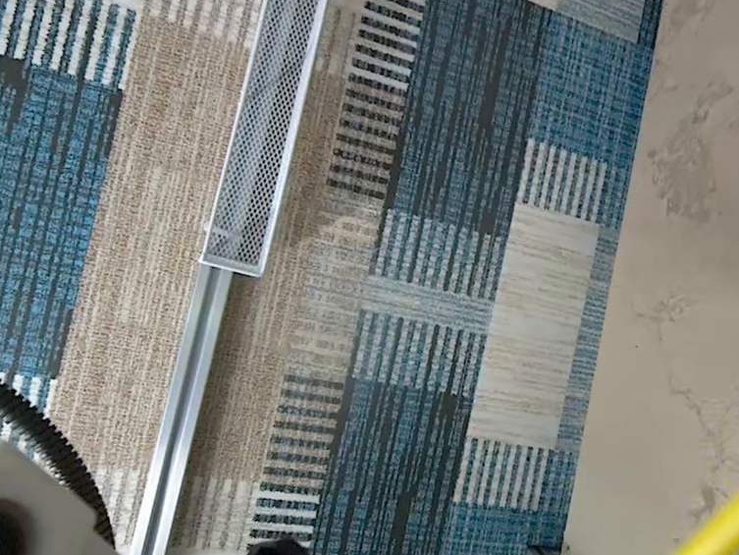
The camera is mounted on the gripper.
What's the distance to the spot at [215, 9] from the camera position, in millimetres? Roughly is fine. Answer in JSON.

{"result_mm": 693}

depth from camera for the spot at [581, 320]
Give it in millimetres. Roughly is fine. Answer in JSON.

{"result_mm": 754}

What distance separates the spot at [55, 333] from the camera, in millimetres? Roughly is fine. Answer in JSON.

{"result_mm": 695}

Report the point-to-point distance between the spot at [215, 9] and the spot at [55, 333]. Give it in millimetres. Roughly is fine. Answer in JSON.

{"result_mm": 319}

